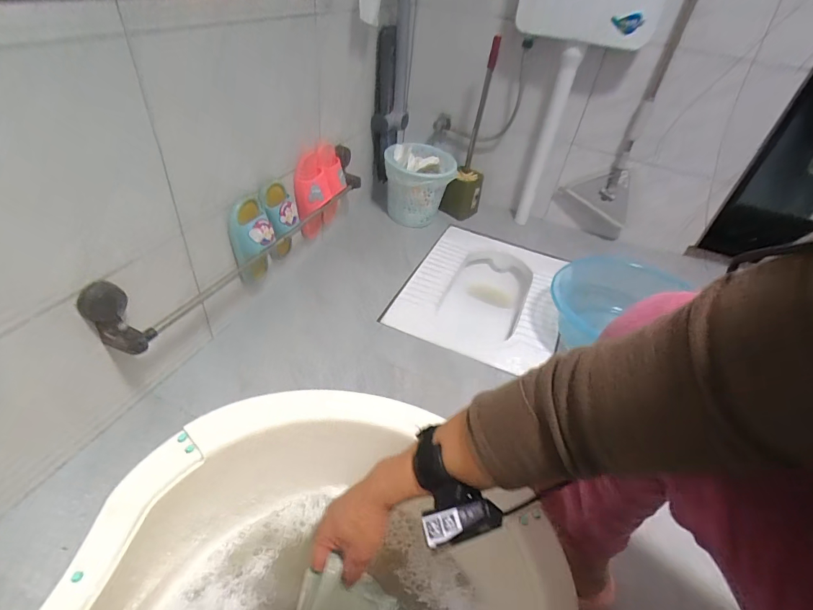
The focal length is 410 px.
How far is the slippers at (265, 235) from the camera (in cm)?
93.1
